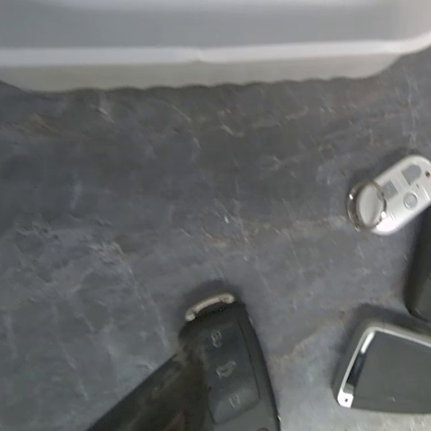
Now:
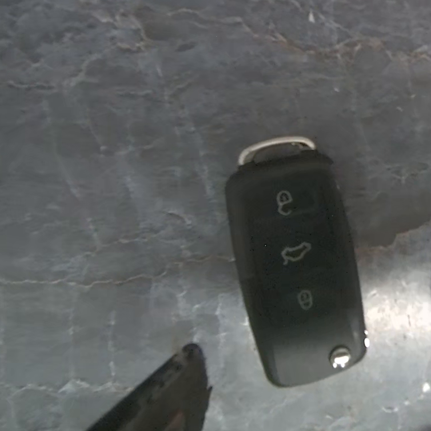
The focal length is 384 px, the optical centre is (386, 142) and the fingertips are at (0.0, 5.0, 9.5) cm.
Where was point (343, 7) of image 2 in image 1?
[245, 209]
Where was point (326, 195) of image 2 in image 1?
[243, 327]
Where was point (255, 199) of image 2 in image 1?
[197, 341]
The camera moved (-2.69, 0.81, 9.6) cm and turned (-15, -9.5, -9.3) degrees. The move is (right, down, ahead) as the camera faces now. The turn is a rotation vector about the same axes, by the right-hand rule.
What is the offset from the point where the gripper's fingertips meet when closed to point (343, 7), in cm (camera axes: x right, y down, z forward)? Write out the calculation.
In image 1: (245, 209)
Lens distortion: small, but non-square pixels can throw off triangulation
Depth ≈ 12.0 cm
Right of the camera ≈ -1.3 cm
Down from the camera ≈ -4.0 cm
Offset = (right, down, depth) − fingertips = (-1.3, -4.0, 12.0) − (0.0, 5.0, 9.5) = (-1.3, -9.0, 2.5) cm
Between the fingers? no
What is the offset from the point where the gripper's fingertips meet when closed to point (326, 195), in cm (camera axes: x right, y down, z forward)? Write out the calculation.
In image 1: (243, 327)
Lens distortion: small, but non-square pixels can throw off triangulation
Depth ≈ 11.2 cm
Right of the camera = (x − centre x) × depth ÷ focal length = (326 − 386) × 11.2 ÷ 384 = -1.8 cm
Down from the camera = (y − centre y) × depth ÷ focal length = (195 − 142) × 11.2 ÷ 384 = 1.5 cm
Offset = (right, down, depth) − fingertips = (-1.8, 1.5, 11.2) − (0.0, 5.0, 9.5) = (-1.8, -3.5, 1.7) cm
Between the fingers? no
